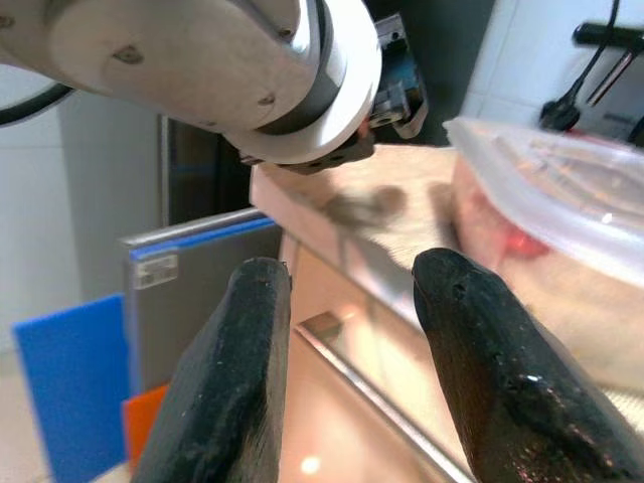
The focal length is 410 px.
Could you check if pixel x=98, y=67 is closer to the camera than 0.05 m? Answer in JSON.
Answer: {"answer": false}
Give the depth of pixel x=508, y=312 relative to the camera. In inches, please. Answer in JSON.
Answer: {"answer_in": 2.6}
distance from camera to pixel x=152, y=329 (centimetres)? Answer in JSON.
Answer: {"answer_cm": 35.9}
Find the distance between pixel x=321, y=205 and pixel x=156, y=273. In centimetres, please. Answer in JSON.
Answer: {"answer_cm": 17.1}
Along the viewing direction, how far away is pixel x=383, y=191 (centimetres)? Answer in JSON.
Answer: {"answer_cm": 29.1}
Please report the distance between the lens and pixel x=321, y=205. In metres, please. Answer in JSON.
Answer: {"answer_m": 0.250}
